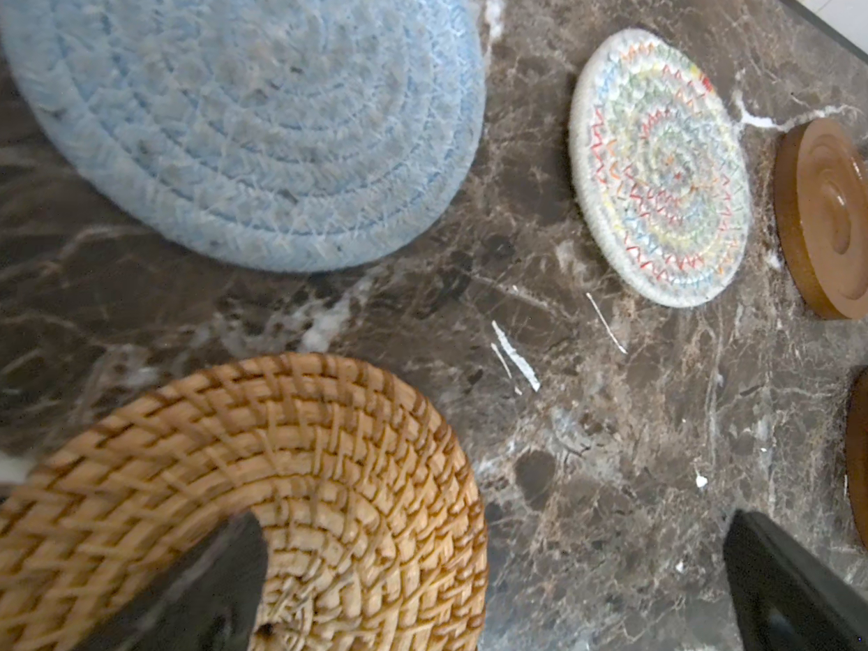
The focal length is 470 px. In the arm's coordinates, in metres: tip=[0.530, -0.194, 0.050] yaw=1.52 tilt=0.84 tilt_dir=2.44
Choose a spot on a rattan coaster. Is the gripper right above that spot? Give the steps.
Rattan coaster: at (309, 440)
Spot straight below the gripper: (424, 506)
Gap right in the image: about -0.029 m
Gap up in the image: about 0.019 m
Image right, in the arm's axes = (cos(yaw), sin(yaw)) = (cos(1.52), sin(1.52)) = (0.051, 0.999)
Image up, in the arm's axes = (-sin(yaw), cos(yaw)) = (-0.999, 0.051)
Move = gap right * image right + gap up * image up = -0.029 * (0.051, 0.999) + 0.019 * (-0.999, 0.051) = (-0.020, -0.028) m
New position = tip + move = (0.530, -0.194) + (-0.020, -0.028) = (0.510, -0.222) m
Length of the move = sqrt((-0.020)^2 + (-0.028)^2) = 0.034 m
Lined up (within 0.02 m)? 0.034 >= 0.02, so no
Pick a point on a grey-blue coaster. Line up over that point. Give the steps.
Grey-blue coaster: at (234, 13)
Spot straight below the gripper: (424, 506)
Gap right in the image: about -0.051 m
Gap up in the image: about 0.107 m
Image right, in the arm's axes = (cos(yaw), sin(yaw)) = (cos(1.52), sin(1.52)) = (0.051, 0.999)
Image up, in the arm's axes = (-sin(yaw), cos(yaw)) = (-0.999, 0.051)
Move = gap right * image right + gap up * image up = -0.051 * (0.051, 0.999) + 0.107 * (-0.999, 0.051) = (-0.109, -0.045) m
New position = tip + move = (0.530, -0.194) + (-0.109, -0.045) = (0.421, -0.239) m
Length of the move = sqrt((-0.109)^2 + (-0.045)^2) = 0.118 m
Lined up to begin with (within 0.02 m)? 0.118 >= 0.02, so no
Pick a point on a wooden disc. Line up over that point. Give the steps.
Wooden disc: at (825, 205)
Spot straight below the gripper: (424, 506)
Gap right in the image: about 0.243 m
Gap up in the image: about 0.115 m
Image right, in the arm's axes = (cos(yaw), sin(yaw)) = (cos(1.52), sin(1.52)) = (0.051, 0.999)
Image up, in the arm's axes = (-sin(yaw), cos(yaw)) = (-0.999, 0.051)
Move = gap right * image right + gap up * image up = 0.243 * (0.051, 0.999) + 0.115 * (-0.999, 0.051) = (-0.102, 0.249) m
New position = tip + move = (0.530, -0.194) + (-0.102, 0.249) = (0.428, 0.055) m
Length of the move = sqrt((-0.102)^2 + 0.249^2) = 0.269 m
Lined up to begin with (within 0.02 m)? 0.269 >= 0.02, so no
